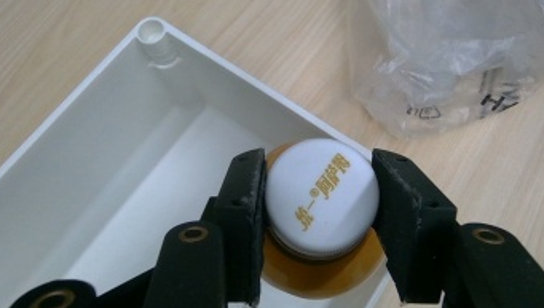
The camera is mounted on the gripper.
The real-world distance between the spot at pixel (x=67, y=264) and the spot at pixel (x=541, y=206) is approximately 34.4 cm.
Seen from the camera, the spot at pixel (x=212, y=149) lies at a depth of 26.9 cm.
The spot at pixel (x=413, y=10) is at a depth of 22.9 cm.
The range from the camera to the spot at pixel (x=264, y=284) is 24.0 cm.
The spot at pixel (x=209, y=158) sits 26.7 cm from the camera.
